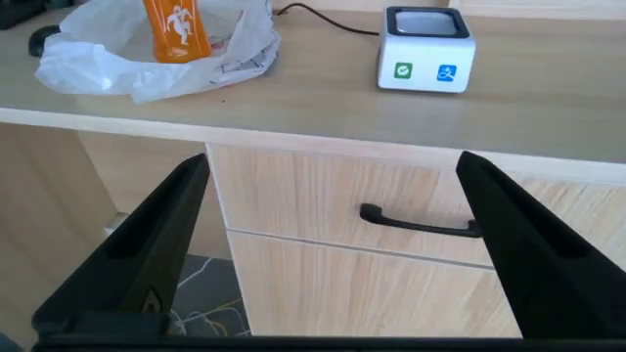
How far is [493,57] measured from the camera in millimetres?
447

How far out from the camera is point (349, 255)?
1.307ft

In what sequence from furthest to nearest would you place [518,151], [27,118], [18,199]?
[18,199] → [27,118] → [518,151]

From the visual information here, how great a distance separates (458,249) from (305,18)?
0.509 m

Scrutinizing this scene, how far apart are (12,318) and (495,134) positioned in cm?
130.1

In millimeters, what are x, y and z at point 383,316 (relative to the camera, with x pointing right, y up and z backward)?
(106, -208, -470)

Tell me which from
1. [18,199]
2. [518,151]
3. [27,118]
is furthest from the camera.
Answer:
[18,199]

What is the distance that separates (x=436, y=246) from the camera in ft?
1.206

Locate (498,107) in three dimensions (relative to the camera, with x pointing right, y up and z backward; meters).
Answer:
(0.206, 0.077, -0.350)

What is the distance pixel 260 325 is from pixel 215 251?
77.8cm

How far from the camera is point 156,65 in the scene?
0.290m

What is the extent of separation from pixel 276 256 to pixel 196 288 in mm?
963

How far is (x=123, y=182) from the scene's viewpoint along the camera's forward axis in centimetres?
109.9

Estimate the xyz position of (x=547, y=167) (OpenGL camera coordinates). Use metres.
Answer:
(0.210, 0.008, -0.281)

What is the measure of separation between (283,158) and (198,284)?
1.099 meters

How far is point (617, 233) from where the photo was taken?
311 mm

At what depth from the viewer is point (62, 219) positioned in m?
1.035

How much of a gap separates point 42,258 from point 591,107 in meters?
1.359

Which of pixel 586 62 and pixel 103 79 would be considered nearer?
pixel 103 79

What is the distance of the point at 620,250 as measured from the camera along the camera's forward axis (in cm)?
32.2

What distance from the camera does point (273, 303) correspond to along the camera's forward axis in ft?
1.611

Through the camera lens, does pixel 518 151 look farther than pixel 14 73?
No

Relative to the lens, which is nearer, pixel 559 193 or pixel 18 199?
pixel 559 193
